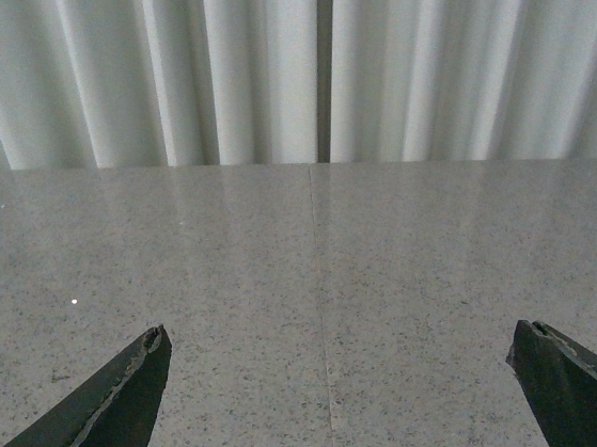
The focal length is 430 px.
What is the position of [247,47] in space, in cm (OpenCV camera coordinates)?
(-7.4, -25.5, 62.5)

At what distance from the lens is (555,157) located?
69.5 centimetres

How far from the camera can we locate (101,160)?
2.217 ft

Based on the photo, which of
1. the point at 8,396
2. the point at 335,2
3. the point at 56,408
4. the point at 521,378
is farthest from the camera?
the point at 335,2

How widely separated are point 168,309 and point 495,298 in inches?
11.11

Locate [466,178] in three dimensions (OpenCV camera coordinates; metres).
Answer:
(0.240, -0.064, 0.613)

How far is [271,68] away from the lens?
25.10 inches

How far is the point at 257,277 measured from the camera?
1.299 feet

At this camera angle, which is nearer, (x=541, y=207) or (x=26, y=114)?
(x=541, y=207)

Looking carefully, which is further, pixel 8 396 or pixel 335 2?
pixel 335 2

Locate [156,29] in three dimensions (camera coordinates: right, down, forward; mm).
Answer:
(-196, -267, 591)

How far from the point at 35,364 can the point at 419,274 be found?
0.326 metres

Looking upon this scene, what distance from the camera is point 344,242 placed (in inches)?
17.87

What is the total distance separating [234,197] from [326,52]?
25.6 cm

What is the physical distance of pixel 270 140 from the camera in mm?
692

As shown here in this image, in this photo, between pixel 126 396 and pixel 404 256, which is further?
pixel 404 256

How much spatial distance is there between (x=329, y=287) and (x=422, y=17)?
432mm

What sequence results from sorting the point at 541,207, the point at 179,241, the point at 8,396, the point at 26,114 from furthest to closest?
1. the point at 26,114
2. the point at 541,207
3. the point at 179,241
4. the point at 8,396

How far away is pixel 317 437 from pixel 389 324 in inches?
4.62

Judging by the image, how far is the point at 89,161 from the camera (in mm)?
712

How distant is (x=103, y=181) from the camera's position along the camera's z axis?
2.003ft

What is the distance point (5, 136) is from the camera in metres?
0.651

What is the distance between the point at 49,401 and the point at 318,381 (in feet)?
0.588
